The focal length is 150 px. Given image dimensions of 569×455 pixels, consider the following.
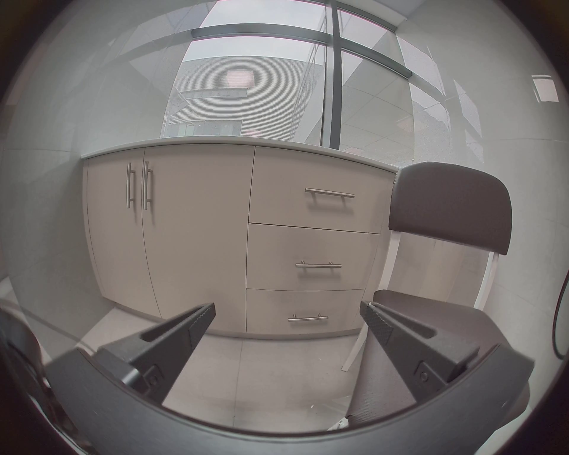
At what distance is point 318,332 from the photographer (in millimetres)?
563

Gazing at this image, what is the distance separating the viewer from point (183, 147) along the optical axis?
36.9 cm

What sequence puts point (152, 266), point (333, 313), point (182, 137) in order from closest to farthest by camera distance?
1. point (182, 137)
2. point (152, 266)
3. point (333, 313)

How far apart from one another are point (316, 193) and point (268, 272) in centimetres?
28.6

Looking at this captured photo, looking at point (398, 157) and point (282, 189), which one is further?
point (398, 157)

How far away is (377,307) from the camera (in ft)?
0.256

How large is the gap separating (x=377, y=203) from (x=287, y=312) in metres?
0.500

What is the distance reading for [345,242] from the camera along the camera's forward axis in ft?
1.584

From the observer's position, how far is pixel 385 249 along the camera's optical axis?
1.669 feet

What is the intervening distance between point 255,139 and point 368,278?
0.610m

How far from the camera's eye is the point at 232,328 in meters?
0.521

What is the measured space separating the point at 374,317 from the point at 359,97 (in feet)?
4.192

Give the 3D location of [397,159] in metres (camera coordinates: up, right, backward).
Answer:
(0.500, 0.822, -0.885)

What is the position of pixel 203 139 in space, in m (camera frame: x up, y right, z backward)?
(0.251, -0.228, -0.361)

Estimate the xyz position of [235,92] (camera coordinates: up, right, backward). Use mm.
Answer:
(904, -321, -772)

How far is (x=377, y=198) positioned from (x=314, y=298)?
41.5cm

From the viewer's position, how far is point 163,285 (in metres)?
0.454

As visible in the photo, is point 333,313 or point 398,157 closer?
point 333,313

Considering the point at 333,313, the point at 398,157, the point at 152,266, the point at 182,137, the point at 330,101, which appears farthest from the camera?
the point at 398,157

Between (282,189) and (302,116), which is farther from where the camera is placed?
(302,116)

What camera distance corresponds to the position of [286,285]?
1.623 feet

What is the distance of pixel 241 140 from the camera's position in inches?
14.72

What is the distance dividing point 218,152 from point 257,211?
0.205 meters
